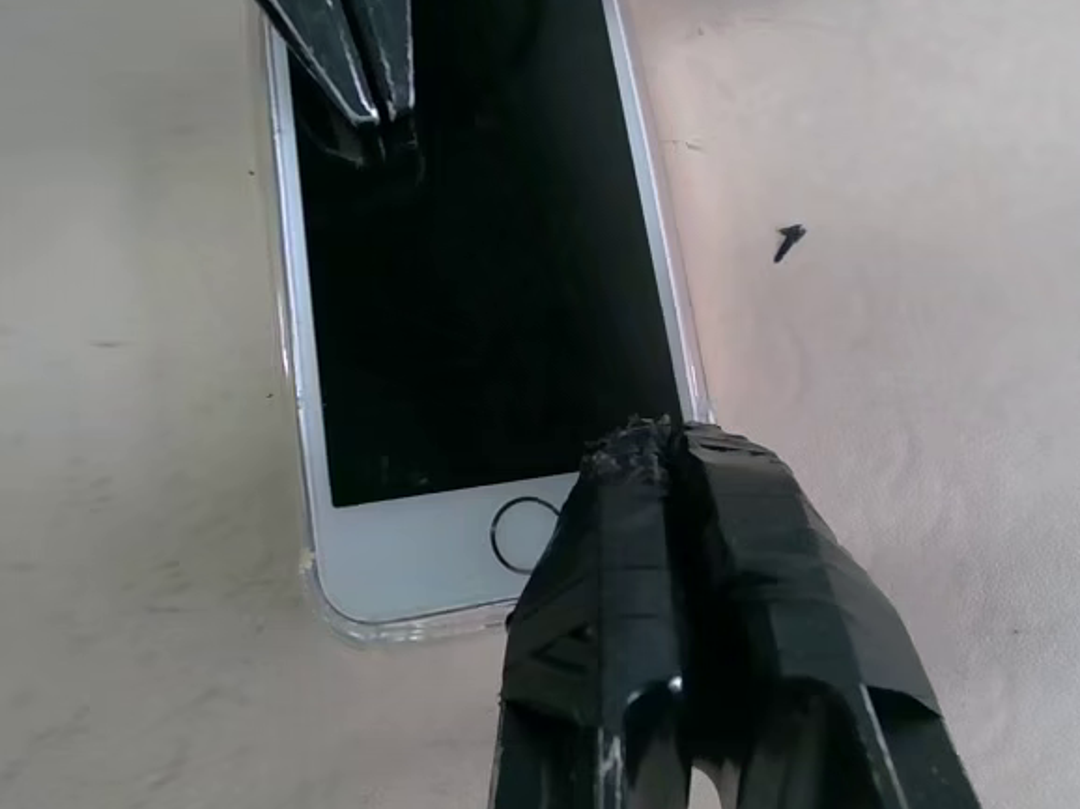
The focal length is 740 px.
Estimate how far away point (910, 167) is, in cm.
11.4
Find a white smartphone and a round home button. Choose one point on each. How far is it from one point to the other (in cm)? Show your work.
White smartphone: pixel (483, 316), depth ≈ 10.1 cm
Round home button: pixel (520, 527), depth ≈ 9.5 cm
Offset across the image ≈ 2.8 cm
Depth offset = 10.1 - 9.5 = 0.6 cm
Straight-line distance = sqrt(offset across the image^2 + depth offset^2) = sqrt(2.8^2 + 0.6^2) = 2.9 cm
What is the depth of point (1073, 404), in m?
0.107
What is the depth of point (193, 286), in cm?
10.9
